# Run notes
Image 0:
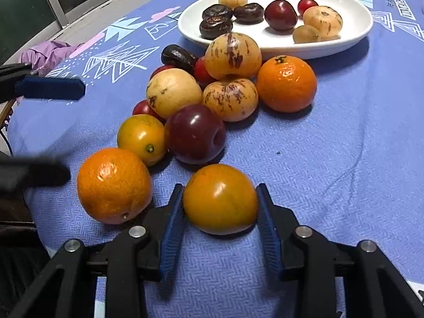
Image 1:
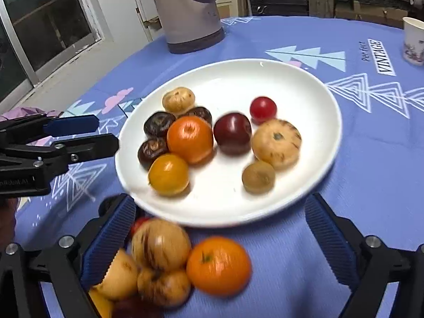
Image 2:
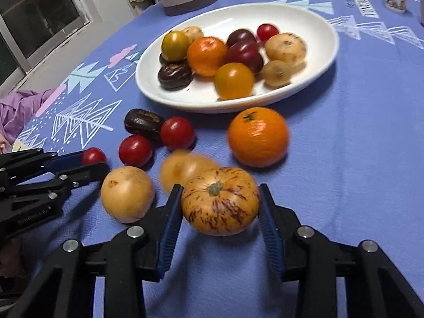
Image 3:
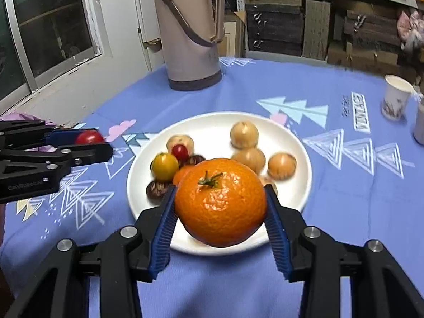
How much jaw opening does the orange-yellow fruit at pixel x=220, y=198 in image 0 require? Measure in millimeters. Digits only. 38
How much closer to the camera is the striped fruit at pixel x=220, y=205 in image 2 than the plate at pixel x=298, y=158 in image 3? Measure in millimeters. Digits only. 201
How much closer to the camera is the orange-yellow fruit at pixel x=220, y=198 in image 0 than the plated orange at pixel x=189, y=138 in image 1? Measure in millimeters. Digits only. 113
